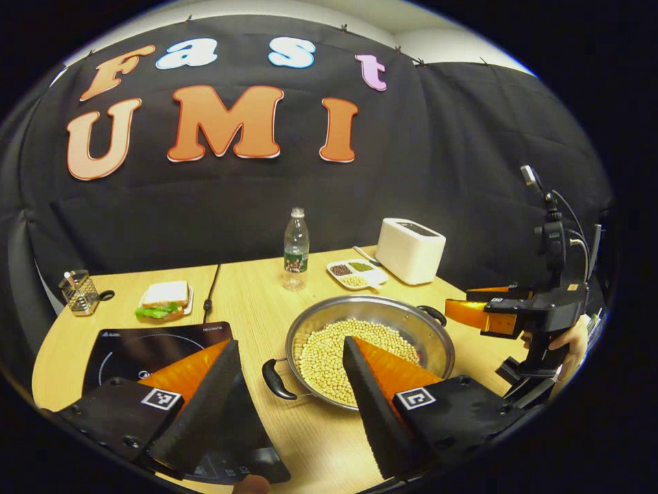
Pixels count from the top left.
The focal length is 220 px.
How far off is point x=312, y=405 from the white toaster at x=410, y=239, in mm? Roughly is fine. 528 mm
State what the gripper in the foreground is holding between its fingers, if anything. Nothing, its fingers are open
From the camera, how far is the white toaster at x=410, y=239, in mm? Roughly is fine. 606 mm
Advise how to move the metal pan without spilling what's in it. Lift by both handles, keeping it level
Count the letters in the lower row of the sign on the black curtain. There are three letters in the lower row.
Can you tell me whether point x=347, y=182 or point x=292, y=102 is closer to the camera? Point x=292, y=102
